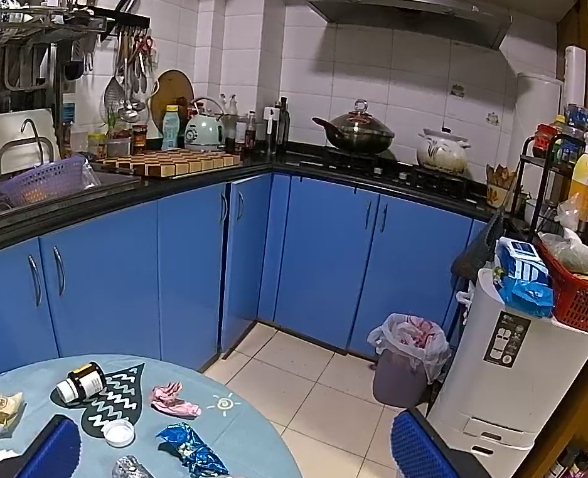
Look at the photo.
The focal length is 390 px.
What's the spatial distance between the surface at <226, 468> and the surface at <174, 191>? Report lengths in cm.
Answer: That's roughly 82.5cm.
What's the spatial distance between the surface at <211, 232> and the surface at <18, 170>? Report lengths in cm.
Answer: That's roughly 67.7cm.
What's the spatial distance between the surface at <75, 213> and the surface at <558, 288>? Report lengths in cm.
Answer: That's roughly 108.1cm.
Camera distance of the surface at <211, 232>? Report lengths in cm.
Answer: Roughly 128.5cm.
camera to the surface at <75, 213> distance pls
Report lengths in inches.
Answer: The surface at <75, 213> sits about 29.1in away.
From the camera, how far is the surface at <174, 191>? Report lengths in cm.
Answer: About 105.6cm.
